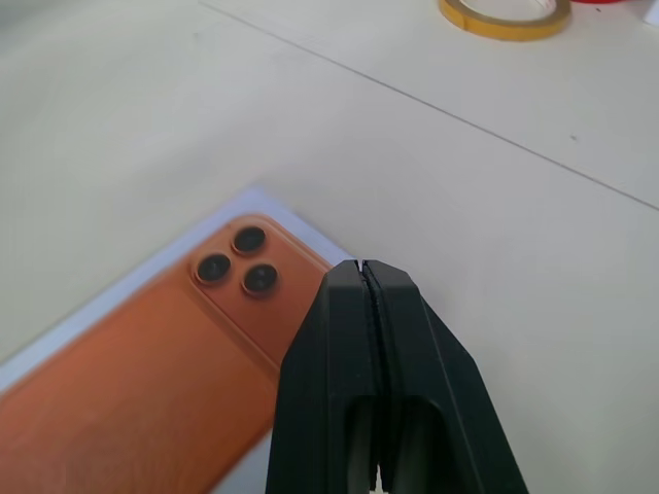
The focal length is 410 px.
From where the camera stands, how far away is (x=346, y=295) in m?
0.075

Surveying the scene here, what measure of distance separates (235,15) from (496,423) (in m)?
0.396

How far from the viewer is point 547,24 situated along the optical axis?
0.336 metres

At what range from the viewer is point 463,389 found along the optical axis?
0.061 metres

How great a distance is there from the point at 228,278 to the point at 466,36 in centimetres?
29.3

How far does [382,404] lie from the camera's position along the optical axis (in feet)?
0.204

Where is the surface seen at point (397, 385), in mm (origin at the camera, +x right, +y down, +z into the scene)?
(11, 21, 61)

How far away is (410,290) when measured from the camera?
0.076 metres

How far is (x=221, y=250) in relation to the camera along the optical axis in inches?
7.40

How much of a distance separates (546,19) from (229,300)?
0.357 m

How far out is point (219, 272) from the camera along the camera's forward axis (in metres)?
0.180

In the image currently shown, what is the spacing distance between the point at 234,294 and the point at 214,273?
0.015m

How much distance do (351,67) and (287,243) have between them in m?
0.187

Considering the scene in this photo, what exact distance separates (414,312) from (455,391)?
15mm

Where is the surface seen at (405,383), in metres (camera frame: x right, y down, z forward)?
(0.012, 0.021, 0.061)

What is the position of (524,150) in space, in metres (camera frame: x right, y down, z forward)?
(0.126, -0.060, 0.253)

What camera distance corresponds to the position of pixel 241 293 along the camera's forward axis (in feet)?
0.569

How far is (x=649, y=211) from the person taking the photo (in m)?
0.223
